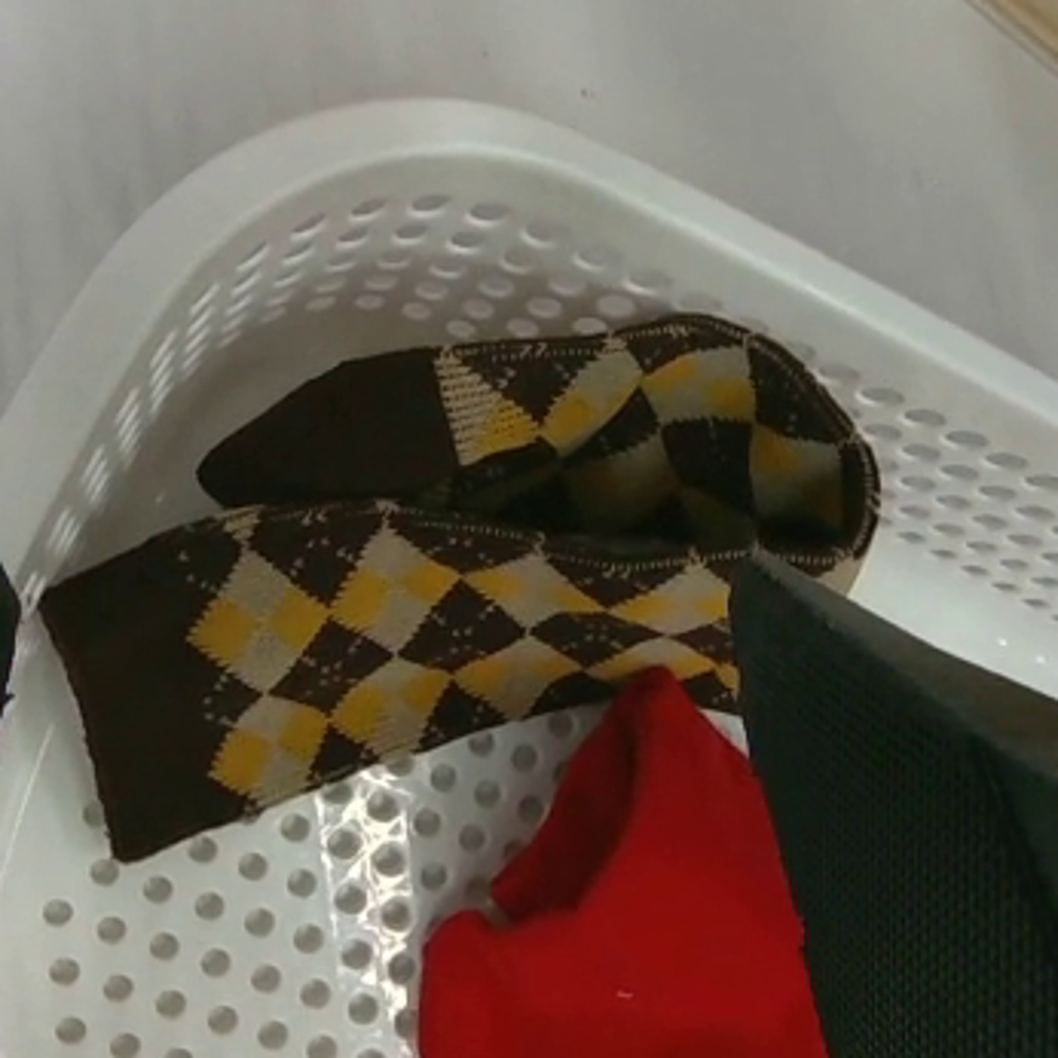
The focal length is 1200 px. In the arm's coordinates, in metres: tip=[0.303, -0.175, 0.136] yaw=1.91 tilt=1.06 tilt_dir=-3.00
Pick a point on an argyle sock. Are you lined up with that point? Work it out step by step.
Argyle sock: at (258, 655)
Spot straight below the gripper: (224, 592)
Error right in the picture ≈ 0.008 m
Error up in the picture ≈ -0.012 m
Picture right, in the arm's axes = (cos(yaw), sin(yaw)) = (cos(1.91), sin(1.91)) = (-0.333, 0.943)
Picture up, in the arm's axes = (-sin(yaw), cos(yaw)) = (-0.943, -0.333)
Move = error right · picture right + error up · picture up = 0.008 · (-0.333, 0.943) + (-0.012) · (-0.943, -0.333) = (0.009, 0.012) m
Goal = tip + move = (0.303, -0.175) + (0.009, 0.012) = (0.312, -0.163) m
Length of the move = √(0.009² + 0.012²) = 0.015 m
Lined up (within 0.02 m)? 0.015 < 0.02, so yes
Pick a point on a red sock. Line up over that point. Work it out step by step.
Red sock: at (625, 1025)
Spot straight below the gripper: (224, 592)
Error right in the picture ≈ 0.085 m
Error up in the picture ≈ -0.089 m
Picture right, in the arm's axes = (cos(yaw), sin(yaw)) = (cos(1.91), sin(1.91)) = (-0.333, 0.943)
Picture up, in the arm's axes = (-sin(yaw), cos(yaw)) = (-0.943, -0.333)
Move = error right · picture right + error up · picture up = 0.085 · (-0.333, 0.943) + (-0.089) · (-0.943, -0.333) = (0.056, 0.110) m
Goal = tip + move = (0.303, -0.175) + (0.056, 0.110) = (0.359, -0.065) m
Length of the move = √(0.056² + 0.110²) = 0.123 m
Lined up before moving (within 0.02 m)? 0.123 ≥ 0.02, so no
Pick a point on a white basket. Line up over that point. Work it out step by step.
White basket: at (206, 1001)
Spot straight below the gripper: (224, 592)
Error right in the picture ≈ 0.004 m
Error up in the picture ≈ -0.086 m
Picture right, in the arm's axes = (cos(yaw), sin(yaw)) = (cos(1.91), sin(1.91)) = (-0.333, 0.943)
Picture up, in the arm's axes = (-sin(yaw), cos(yaw)) = (-0.943, -0.333)
Move = error right · picture right + error up · picture up = 0.004 · (-0.333, 0.943) + (-0.086) · (-0.943, -0.333) = (0.080, 0.032) m
Goal = tip + move = (0.303, -0.175) + (0.080, 0.032) = (0.383, -0.143) m
Length of the move = √(0.080² + 0.032²) = 0.086 m
Lined up before moving (within 0.02 m)? 0.086 ≥ 0.02, so no
